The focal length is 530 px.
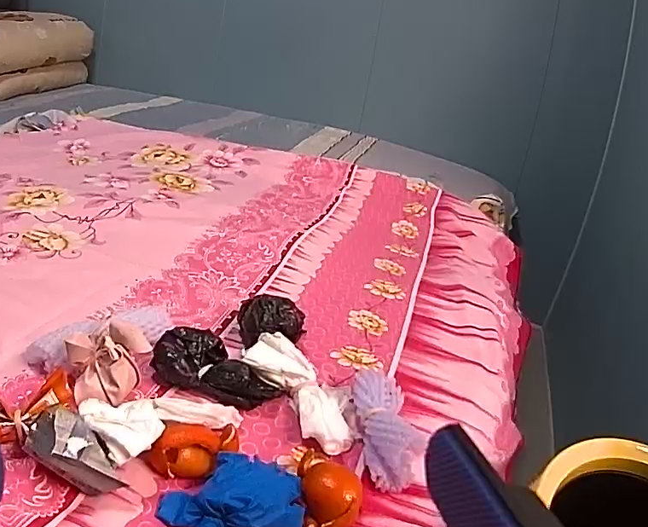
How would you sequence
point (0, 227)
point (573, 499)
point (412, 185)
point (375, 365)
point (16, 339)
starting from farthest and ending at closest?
point (412, 185)
point (0, 227)
point (375, 365)
point (16, 339)
point (573, 499)

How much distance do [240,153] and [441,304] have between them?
62.0cm

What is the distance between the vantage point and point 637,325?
100.5cm

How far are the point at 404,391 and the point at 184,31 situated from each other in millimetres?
1849

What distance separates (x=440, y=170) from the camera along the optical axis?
5.137ft

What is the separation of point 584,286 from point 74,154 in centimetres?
145.7

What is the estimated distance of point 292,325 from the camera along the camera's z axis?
1.735 feet

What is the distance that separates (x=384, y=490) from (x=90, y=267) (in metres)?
0.458

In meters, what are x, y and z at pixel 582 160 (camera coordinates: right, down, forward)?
(0.906, -0.352, 1.633)

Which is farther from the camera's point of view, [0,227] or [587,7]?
[587,7]

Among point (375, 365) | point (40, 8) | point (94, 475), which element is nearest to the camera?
point (94, 475)

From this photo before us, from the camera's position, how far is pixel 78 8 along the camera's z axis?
1992 mm

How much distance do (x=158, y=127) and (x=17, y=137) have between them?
18.67 inches

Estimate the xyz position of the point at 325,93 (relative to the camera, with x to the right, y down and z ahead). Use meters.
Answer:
(0.021, -0.615, 1.844)

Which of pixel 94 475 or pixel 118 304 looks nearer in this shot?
pixel 94 475

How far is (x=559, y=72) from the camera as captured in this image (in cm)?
156.5

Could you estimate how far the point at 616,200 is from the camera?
1393 millimetres

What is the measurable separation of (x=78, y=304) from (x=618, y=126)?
1.662m

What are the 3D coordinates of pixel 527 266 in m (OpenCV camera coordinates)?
(0.747, 0.004, 1.816)

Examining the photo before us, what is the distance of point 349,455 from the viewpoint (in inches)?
16.75

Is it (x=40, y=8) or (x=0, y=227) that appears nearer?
(x=0, y=227)

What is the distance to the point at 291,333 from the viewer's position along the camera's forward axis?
52.8cm

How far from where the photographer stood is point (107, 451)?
310mm
